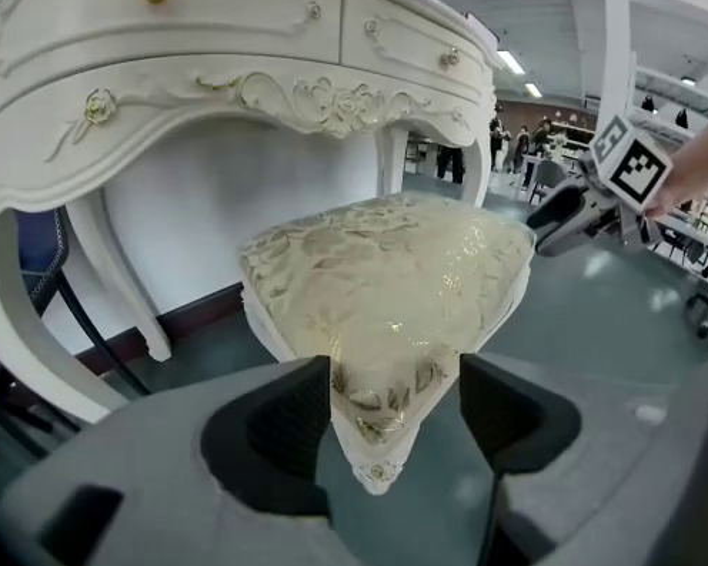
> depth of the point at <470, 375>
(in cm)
Seen from the camera, the point at <470, 375> lies at a depth of 7.8 cm.
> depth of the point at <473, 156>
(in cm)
Seen from the camera, the point at <473, 156> lies at a depth of 45.0 cm.
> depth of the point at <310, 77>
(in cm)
Seen from the camera, the point at <310, 77> lies at a depth of 17.5 cm.
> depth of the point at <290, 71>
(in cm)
Seen from the camera, the point at <290, 71> lies at a depth of 16.1 cm.
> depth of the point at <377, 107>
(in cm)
Seen from the camera, the point at <377, 107> lies at a depth of 23.4 cm.
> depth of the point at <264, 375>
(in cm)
Seen from the camera, the point at <264, 375> lies at a depth of 7.5 cm.
